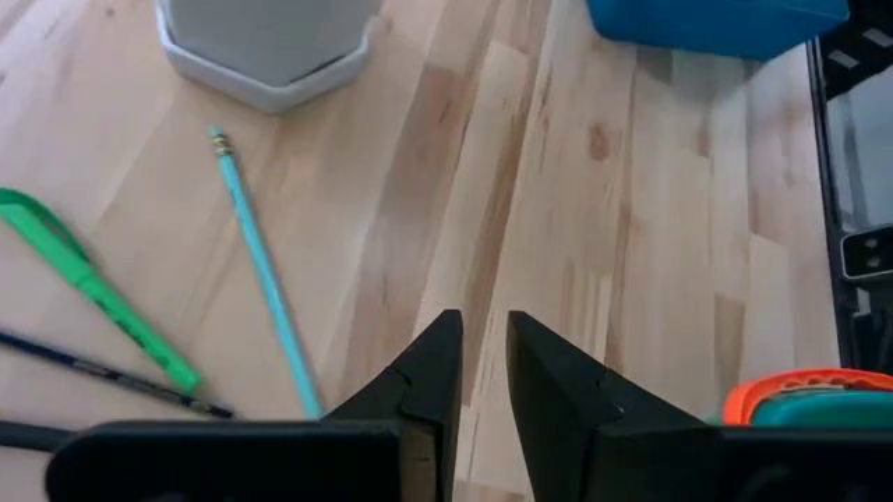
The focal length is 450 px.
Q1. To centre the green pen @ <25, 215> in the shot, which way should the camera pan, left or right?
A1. left

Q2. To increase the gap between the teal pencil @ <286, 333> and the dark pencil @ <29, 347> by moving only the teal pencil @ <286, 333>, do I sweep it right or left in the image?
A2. right

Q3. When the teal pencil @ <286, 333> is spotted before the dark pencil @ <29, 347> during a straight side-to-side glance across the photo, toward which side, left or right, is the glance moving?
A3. left

